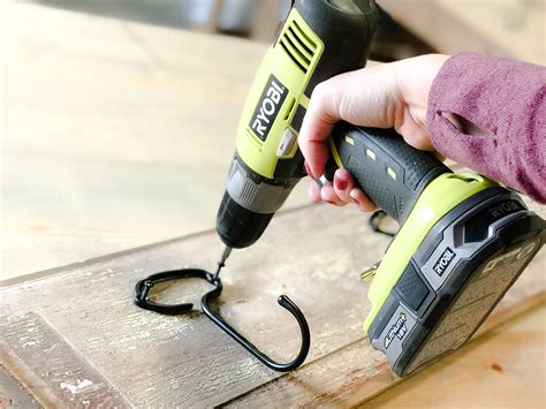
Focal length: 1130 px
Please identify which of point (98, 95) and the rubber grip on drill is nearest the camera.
The rubber grip on drill
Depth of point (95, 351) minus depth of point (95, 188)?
-24.2 centimeters
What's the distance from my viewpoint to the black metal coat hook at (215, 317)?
101.9 centimeters
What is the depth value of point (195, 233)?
114.6 centimeters
